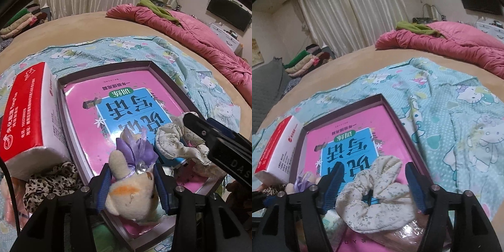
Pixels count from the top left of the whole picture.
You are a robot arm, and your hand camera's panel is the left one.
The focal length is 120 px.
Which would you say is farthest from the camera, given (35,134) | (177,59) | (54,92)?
(177,59)

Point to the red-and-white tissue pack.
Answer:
[26,118]

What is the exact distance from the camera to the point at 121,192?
0.280 ft

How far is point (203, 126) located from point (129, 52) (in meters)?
0.34

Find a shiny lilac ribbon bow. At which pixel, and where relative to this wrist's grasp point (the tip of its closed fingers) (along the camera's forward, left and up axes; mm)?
(136, 149), offset (-19, -2, 23)

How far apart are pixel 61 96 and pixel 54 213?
0.19 m

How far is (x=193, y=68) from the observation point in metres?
0.32

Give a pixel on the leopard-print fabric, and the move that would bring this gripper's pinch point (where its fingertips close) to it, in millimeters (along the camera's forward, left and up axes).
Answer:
(51, 182), offset (-22, 94, -16)

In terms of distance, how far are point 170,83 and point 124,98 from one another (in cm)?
11.2

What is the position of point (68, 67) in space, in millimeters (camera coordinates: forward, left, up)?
(266, 155, 158)

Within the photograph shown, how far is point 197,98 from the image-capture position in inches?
10.32

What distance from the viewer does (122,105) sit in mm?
210

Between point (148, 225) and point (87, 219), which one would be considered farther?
point (148, 225)

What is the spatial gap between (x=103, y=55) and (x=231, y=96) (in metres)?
0.49

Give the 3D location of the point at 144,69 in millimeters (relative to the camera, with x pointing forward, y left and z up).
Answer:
(274, -44, 143)

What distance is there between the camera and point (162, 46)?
0.41m

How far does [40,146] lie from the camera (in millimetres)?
82

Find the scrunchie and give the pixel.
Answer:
[175,141]

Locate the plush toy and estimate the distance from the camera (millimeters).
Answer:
(132, 195), 83 millimeters

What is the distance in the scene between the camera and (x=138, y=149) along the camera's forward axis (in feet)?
0.36

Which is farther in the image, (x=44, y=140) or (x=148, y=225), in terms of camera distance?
(x=148, y=225)

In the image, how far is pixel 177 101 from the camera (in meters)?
0.24
